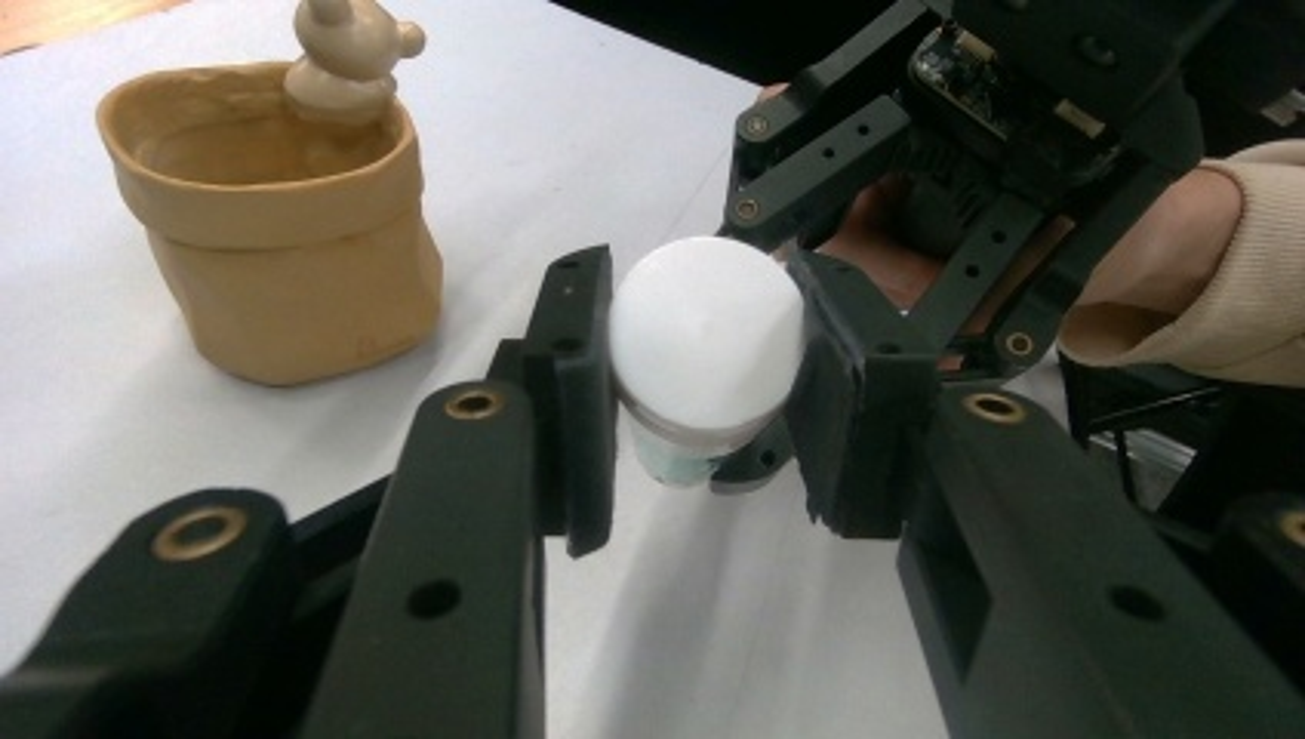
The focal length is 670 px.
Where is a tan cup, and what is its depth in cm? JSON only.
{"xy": [275, 198], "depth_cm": 16.5}
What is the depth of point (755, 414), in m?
0.083
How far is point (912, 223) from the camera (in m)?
0.184
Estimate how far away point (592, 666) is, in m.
0.181
